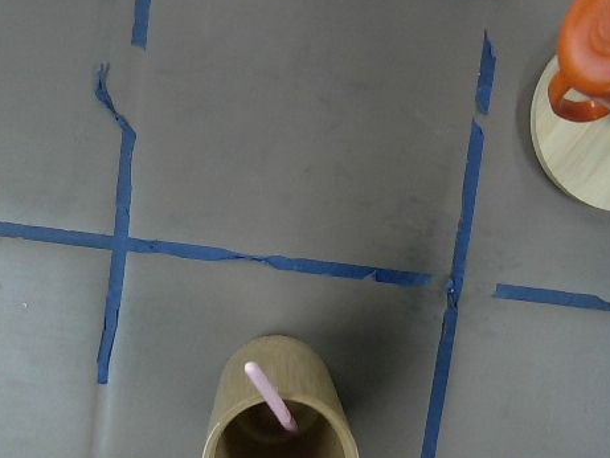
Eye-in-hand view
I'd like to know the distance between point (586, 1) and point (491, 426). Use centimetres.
About 28.7cm.
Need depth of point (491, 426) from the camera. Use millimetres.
It's 440mm away.
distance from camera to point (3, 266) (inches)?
16.5in from the camera.
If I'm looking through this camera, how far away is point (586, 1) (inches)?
Approximately 11.7in.
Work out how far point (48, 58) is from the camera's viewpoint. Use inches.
Somewhere near 16.2in.
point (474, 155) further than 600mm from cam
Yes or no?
no
